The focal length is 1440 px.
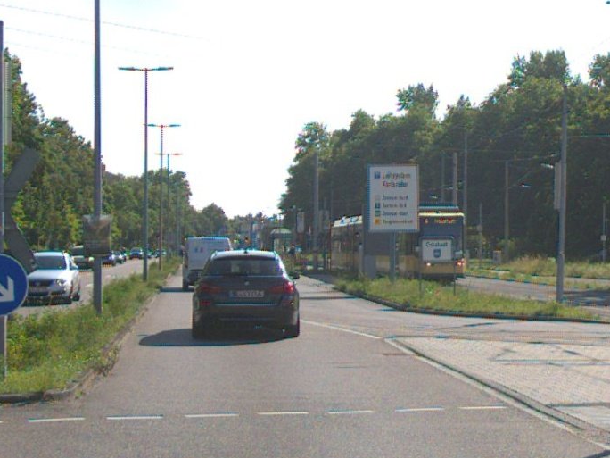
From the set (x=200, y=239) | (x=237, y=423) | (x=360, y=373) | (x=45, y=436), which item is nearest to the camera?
(x=45, y=436)

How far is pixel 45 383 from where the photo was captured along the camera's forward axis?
14162 millimetres

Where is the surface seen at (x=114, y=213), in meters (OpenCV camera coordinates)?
(-3.91, -0.30, 30.15)

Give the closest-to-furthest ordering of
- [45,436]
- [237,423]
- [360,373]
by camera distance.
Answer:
[45,436] < [237,423] < [360,373]

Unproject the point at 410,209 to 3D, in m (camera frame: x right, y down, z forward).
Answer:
(3.98, -0.70, 53.78)

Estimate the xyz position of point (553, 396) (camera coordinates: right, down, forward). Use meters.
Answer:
(2.58, 1.66, 14.80)

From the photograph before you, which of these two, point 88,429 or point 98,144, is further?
point 98,144

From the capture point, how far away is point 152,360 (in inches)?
789

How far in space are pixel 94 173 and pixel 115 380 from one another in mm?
13818

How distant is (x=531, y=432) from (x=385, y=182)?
138ft

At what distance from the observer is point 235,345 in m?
22.9

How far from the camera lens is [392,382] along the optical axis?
16463mm

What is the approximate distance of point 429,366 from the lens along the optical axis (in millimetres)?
18870

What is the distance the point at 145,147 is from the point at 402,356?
41.9m

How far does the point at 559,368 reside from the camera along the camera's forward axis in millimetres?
18378

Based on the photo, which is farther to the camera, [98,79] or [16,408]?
[98,79]

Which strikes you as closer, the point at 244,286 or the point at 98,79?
the point at 244,286

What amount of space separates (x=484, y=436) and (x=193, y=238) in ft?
144

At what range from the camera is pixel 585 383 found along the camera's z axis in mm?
16383

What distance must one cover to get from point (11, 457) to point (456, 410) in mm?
4807

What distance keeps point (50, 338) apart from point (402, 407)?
6135mm

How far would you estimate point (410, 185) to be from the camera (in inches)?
2118

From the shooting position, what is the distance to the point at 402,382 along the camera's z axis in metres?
16.4
